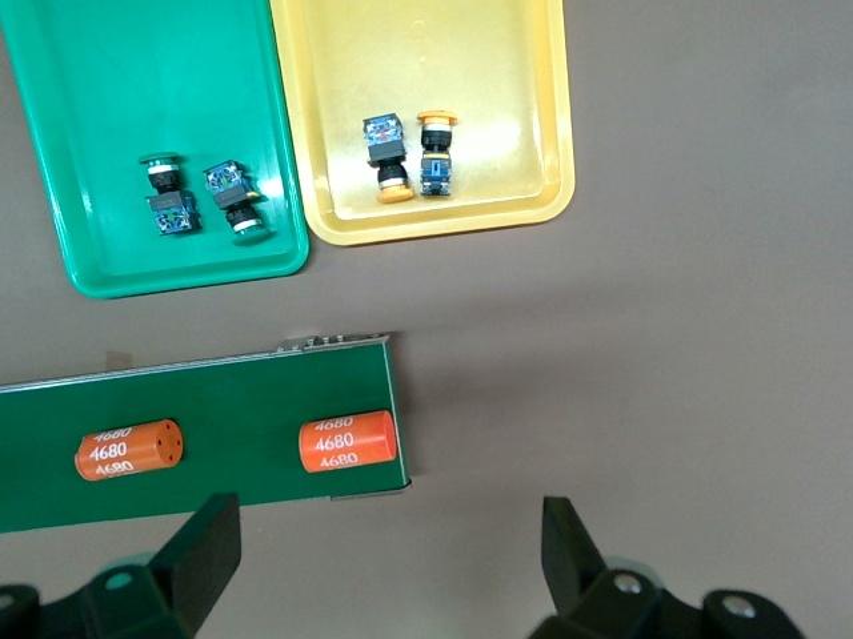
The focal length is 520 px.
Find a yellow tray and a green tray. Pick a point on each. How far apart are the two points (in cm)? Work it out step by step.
Yellow tray: at (484, 60), depth ≈ 50.1 cm
Green tray: at (125, 80), depth ≈ 51.1 cm
Gap in the image plane ≈ 35.8 cm
Depth gap = 51.1 - 50.1 = 1.0 cm
Total distance = sqrt(gap in the image plane^2 + depth gap^2) = sqrt(35.8^2 + 1.0^2) = 35.8 cm
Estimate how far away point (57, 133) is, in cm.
51.3
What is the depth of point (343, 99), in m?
0.511
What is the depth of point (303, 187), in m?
0.507
